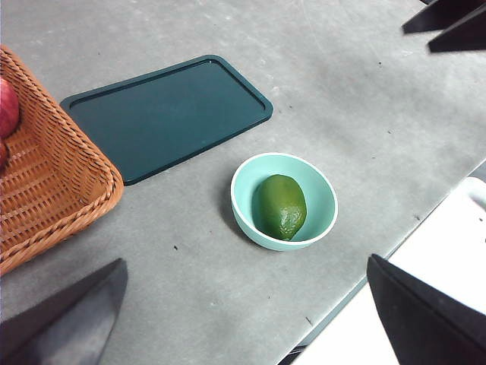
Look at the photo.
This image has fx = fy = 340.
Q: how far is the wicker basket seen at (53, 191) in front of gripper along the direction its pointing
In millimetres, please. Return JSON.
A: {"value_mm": 246}
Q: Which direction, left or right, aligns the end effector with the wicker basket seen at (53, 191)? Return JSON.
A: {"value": "left"}
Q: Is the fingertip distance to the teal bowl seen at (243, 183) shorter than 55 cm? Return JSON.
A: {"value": true}
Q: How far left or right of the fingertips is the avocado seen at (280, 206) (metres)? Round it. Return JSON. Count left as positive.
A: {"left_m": -0.03}
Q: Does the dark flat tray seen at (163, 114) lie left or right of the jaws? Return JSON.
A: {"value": "left"}
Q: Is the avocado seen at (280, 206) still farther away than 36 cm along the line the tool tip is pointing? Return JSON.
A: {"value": false}
